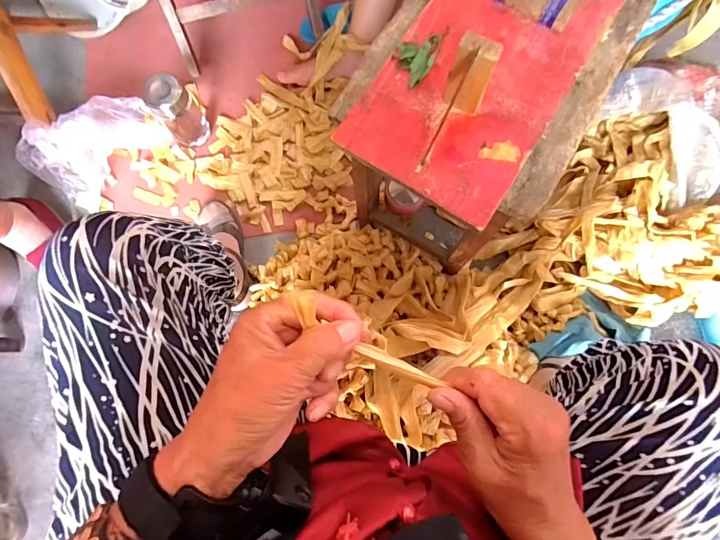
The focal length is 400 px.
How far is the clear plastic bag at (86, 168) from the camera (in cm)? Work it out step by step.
Endpoints: (44, 182), (136, 97)
Real span ≈ 24.2 cm
Span in the image = √((136 - 44)² + (182 - 97)²) = 125 px
Depth = focal length · real span / span in the image = 400 · 24.2 / 125 = 77.4 cm
